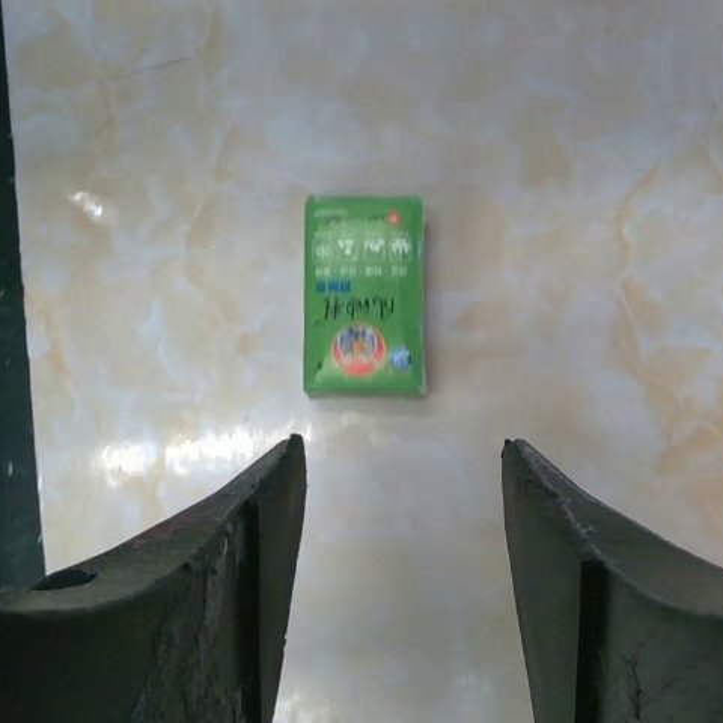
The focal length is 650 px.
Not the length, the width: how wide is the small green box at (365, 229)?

3.4 centimeters

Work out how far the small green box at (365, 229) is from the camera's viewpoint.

19.0 centimeters

